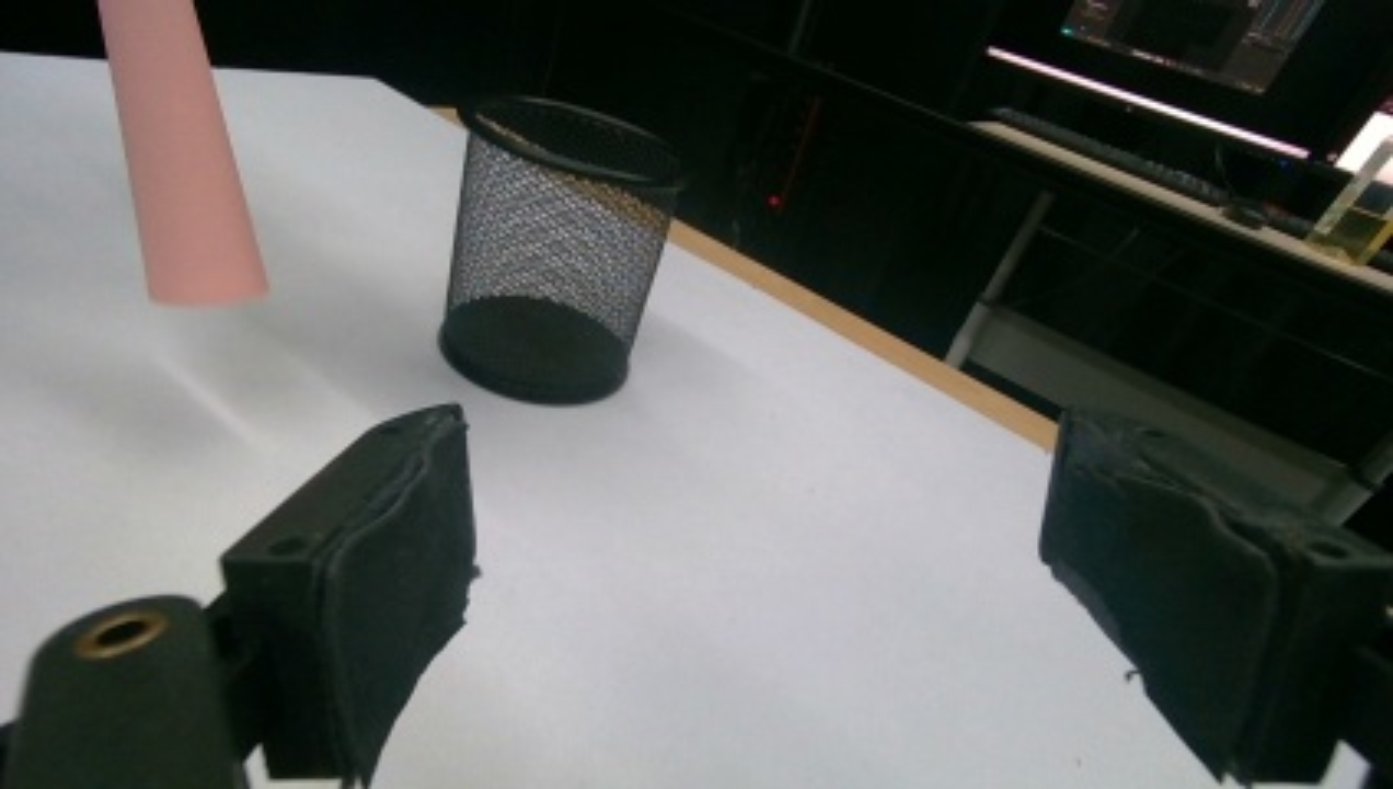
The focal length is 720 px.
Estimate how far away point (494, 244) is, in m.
0.26
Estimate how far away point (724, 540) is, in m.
0.25
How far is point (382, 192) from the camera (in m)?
0.42
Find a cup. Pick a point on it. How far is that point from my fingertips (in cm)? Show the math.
Where the fingertips would meet: pixel (751, 435), depth: about 11.2 cm
Cup: pixel (573, 179), depth: about 23.9 cm
Ahead = object depth - fingertip depth = 23.9 - 11.2 = 12.7 cm
Right of the fingertips: about -5.0 cm
Down from the fingertips: about -7.9 cm
Total distance = sqrt(ahead^2 + right^2 + down^2) = sqrt(12.7^2 + (-5.0)^2 + (-7.9)^2) = 15.8 cm
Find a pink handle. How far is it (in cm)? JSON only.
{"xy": [202, 251], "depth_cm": 19.3}
